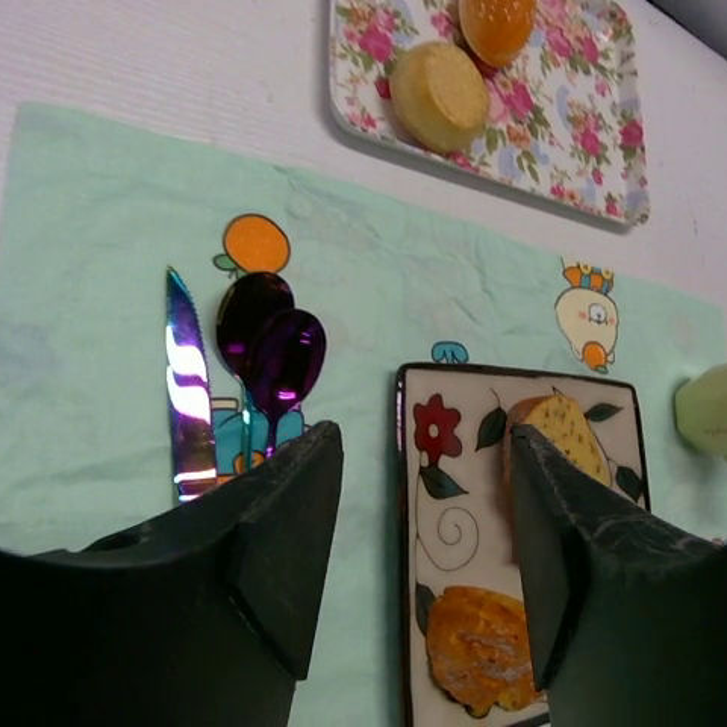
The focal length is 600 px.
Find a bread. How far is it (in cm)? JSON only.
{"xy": [438, 91], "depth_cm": 35.3}
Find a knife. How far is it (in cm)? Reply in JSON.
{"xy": [190, 400], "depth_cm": 28.3}
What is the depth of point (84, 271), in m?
0.266
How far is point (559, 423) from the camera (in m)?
0.374
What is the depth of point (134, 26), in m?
0.296
